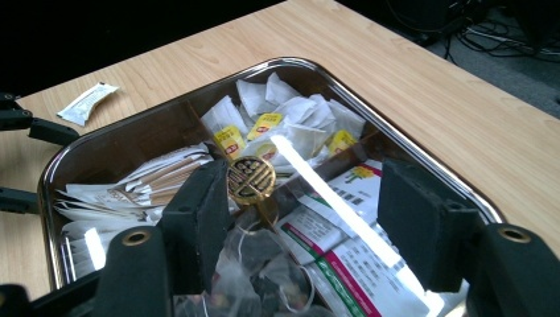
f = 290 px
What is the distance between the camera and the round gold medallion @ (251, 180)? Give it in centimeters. 17.7
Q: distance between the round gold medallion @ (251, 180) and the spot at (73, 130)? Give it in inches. 9.3
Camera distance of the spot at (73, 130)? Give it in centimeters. 29.7
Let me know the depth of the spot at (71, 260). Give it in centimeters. 18.0
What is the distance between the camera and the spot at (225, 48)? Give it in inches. 16.4
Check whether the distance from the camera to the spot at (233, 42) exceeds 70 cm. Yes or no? no
